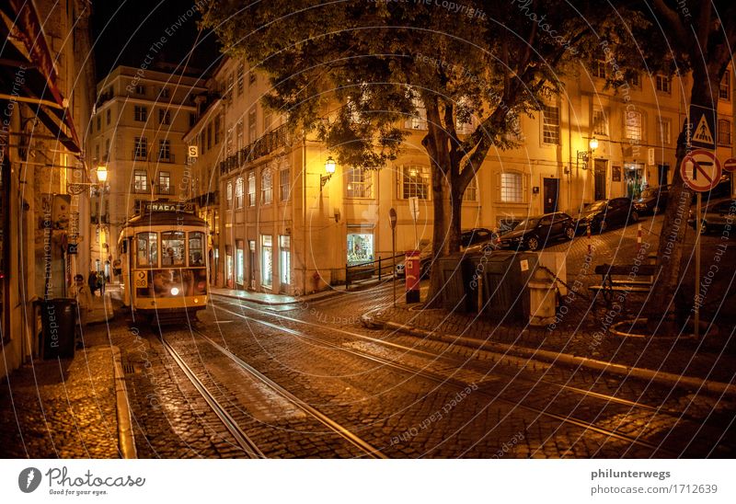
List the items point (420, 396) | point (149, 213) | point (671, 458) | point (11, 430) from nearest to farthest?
point (671, 458) < point (11, 430) < point (420, 396) < point (149, 213)

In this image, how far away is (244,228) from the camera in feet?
112

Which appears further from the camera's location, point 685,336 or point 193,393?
point 685,336

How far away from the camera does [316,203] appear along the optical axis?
84.5ft

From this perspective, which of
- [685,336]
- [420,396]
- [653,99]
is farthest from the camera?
[653,99]

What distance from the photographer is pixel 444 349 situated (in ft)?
37.1

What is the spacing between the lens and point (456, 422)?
648cm

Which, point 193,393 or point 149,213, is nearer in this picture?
point 193,393

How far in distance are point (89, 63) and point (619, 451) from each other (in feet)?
112

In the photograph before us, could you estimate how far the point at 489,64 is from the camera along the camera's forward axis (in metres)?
15.3

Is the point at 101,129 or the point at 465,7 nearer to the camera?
the point at 465,7

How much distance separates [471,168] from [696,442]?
34.0 ft

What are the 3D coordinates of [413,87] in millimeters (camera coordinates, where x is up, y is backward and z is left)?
(4324, -14148, -1199)

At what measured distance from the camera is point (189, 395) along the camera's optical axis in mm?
8195

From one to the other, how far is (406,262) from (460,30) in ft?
24.6

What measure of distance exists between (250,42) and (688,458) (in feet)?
41.3

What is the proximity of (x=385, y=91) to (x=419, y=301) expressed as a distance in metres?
6.91

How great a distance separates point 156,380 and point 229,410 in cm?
264

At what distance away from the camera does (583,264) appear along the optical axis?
1994 centimetres

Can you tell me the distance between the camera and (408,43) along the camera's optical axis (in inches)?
504

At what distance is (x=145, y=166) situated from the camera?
55.3m

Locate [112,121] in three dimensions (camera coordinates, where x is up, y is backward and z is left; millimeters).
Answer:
(13227, -54594, 25940)

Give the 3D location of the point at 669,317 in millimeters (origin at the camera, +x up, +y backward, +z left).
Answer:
(-1283, -10477, -5875)
